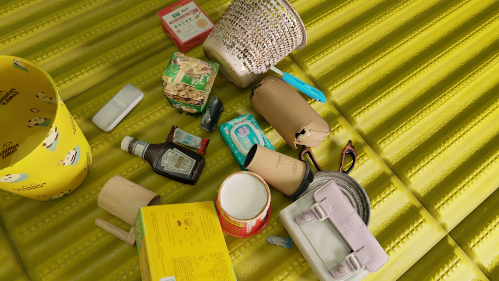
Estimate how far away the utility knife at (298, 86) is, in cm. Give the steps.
Edge pixels: (269, 68), (326, 100)
Actual size across the view ~ 16.2 cm
Apparent size = sqrt((326 - 269)**2 + (100 - 68)**2) = 65 px
Focal length ~ 360 px
Depth = focal length * actual size / apparent size = 360 * 16.2 / 65 = 89.7 cm
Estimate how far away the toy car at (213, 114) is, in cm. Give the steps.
Edge pixels: (218, 97), (206, 131)
Actual size across the view ~ 8.9 cm
Apparent size = sqrt((218 - 206)**2 + (131 - 97)**2) = 36 px
Depth = focal length * actual size / apparent size = 360 * 8.9 / 36 = 89.0 cm
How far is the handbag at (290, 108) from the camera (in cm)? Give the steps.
Edge pixels: (258, 83), (318, 147)
Actual size across the view ~ 20.6 cm
Apparent size = sqrt((318 - 258)**2 + (147 - 83)**2) = 88 px
Depth = focal length * actual size / apparent size = 360 * 20.6 / 88 = 84.3 cm
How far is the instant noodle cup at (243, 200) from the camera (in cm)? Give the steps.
Edge pixels: (243, 171), (243, 237)
Actual size across the view ~ 14.4 cm
Apparent size = 237 - 171 = 66 px
Depth = focal length * actual size / apparent size = 360 * 14.4 / 66 = 78.5 cm
